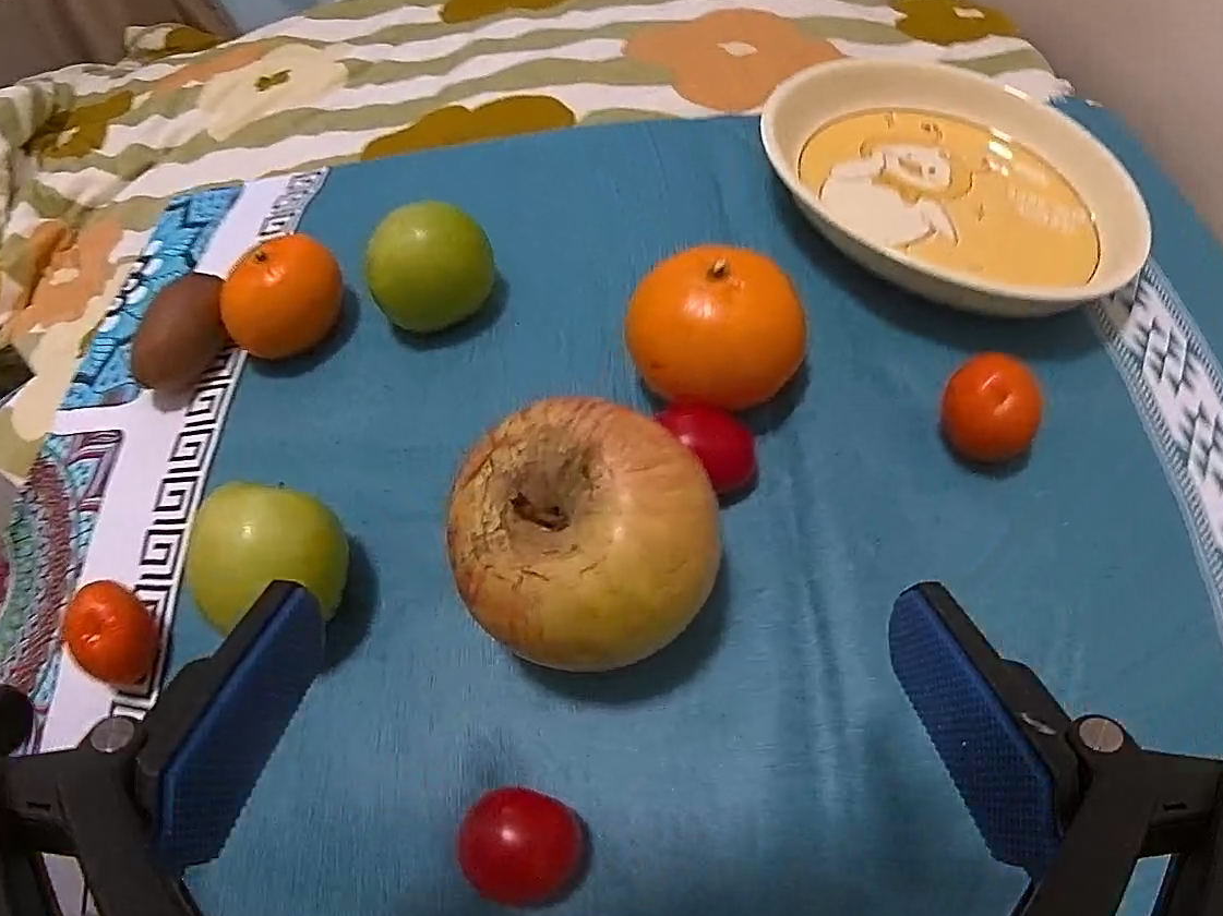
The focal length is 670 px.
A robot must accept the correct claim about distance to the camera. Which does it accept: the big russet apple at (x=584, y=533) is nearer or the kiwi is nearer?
the big russet apple is nearer
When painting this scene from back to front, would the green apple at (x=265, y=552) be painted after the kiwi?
yes
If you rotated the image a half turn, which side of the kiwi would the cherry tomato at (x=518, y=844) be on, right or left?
left
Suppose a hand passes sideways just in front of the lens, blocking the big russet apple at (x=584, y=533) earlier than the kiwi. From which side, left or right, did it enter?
right
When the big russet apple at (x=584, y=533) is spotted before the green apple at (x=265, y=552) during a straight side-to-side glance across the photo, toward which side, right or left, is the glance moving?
left
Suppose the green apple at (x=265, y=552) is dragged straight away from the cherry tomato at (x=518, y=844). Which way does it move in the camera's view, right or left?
left
